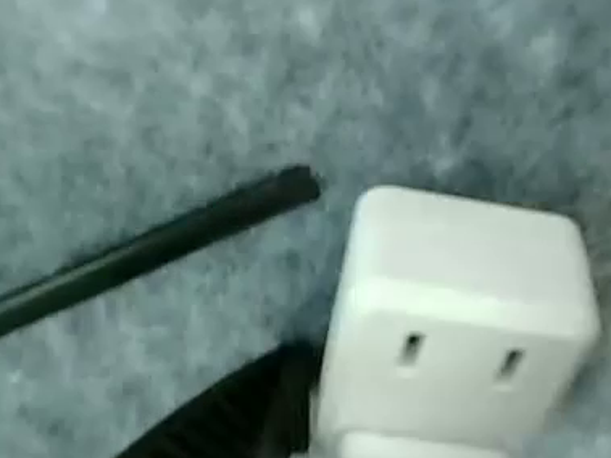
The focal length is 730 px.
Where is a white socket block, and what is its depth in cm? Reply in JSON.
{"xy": [465, 318], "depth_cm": 8.0}
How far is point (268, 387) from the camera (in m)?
0.110
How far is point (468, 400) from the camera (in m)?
0.088
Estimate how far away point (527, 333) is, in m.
0.080
